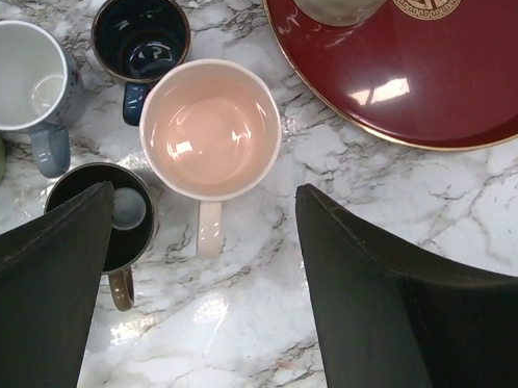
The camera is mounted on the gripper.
Which side of the small brown mug at [140, 206] do I nudge, right or left, so it ends up farther from the middle of the image?
Answer: right
Because of the small brown mug at [140, 206], which side of the frame is the safe lane, left or right?
Answer: right
